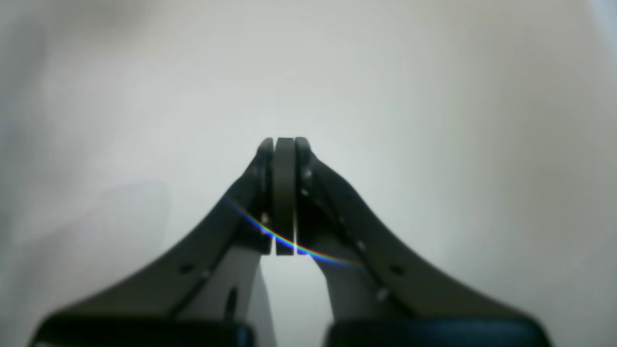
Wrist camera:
Measured from the camera, the spot at (315, 133) is 22.0 cm away.
Measured from the camera, the spot at (611, 233) is 25.4 cm away.
Measured from the camera, the spot at (584, 128) is 28.2 cm away.
Measured from the camera, the spot at (544, 243) is 23.6 cm away.
